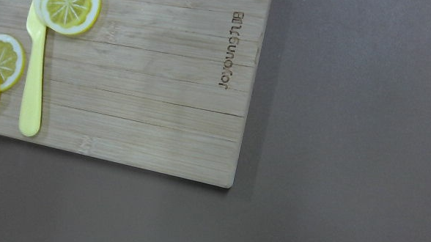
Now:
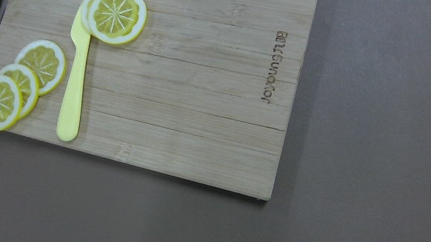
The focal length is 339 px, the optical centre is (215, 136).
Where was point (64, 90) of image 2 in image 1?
[23, 85]
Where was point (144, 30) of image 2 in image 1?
[99, 18]
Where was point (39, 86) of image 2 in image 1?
[0, 82]
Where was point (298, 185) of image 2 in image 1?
[261, 170]
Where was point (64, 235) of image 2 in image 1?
[36, 228]
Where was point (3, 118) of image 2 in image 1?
out of view
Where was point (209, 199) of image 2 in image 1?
[173, 188]
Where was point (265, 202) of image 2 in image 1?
[227, 189]
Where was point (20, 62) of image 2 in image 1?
out of view
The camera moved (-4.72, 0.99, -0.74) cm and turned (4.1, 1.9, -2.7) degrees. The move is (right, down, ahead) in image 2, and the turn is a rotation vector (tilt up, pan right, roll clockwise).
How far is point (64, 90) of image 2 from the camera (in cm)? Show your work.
In image 1: (23, 85)
Lens distortion: small
Without the rotation = (23, 85) rotated by (-4.1, -1.9, 2.7) degrees = (12, 100)
Parallax in x = 12 - 64 = -52 px
Pixels from centre = 12 - 215 = -203 px
Depth = (focal length · move right - pixels from centre · move ahead) / parallax = (339 · (-4.72) - (-203) · (-0.74)) / (-52) = (-1600.08 - 150.22) / (-52) = -1750.3 / (-52) = 33.7 cm
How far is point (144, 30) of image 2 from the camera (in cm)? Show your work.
In image 1: (99, 18)
Lens distortion: small
Without the rotation = (99, 18) rotated by (-4.1, -1.9, 2.7) degrees = (94, 38)
Parallax in x = 94 - 144 = -50 px
Pixels from centre = 94 - 215 = -121 px
Depth = (focal length · move right - pixels from centre · move ahead) / parallax = (339 · (-4.72) - (-121) · (-0.74)) / (-50) = (-1600.08 - 89.54) / (-50) = -1689.62 / (-50) = 33.8 cm
